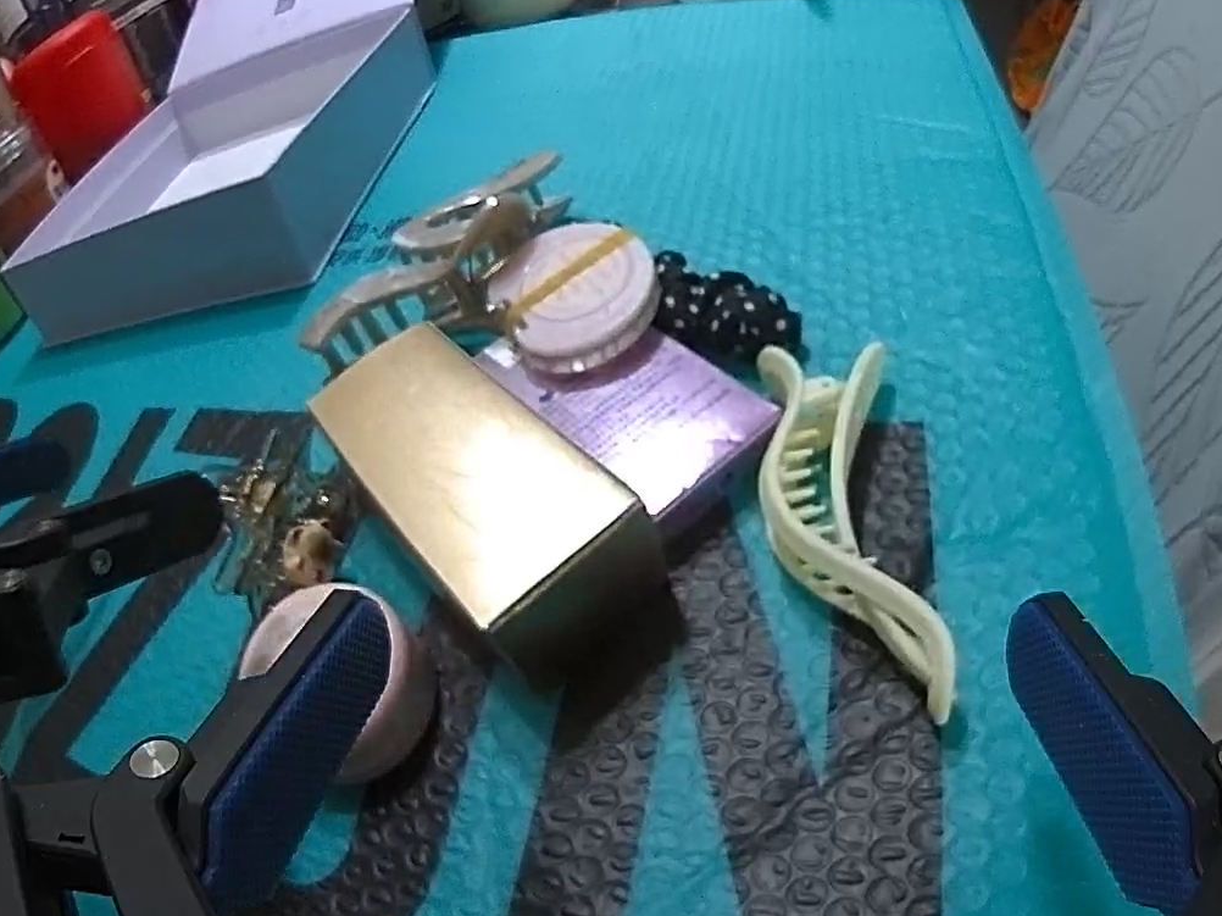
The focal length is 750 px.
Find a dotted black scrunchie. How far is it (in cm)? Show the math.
Location: (717, 315)
Endpoints: (661, 295), (801, 340)
Size in pixels = √((801 − 661)² + (340 − 295)²) = 147 px
Real size ≈ 4.4 cm
Depth = focal length × real size ÷ size in pixels = 750 × 4.4 ÷ 147 = 22.4 cm
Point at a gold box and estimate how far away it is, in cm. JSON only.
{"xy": [521, 529], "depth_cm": 15.2}
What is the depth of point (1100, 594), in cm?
15.4
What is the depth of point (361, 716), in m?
0.096
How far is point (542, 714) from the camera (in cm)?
15.8
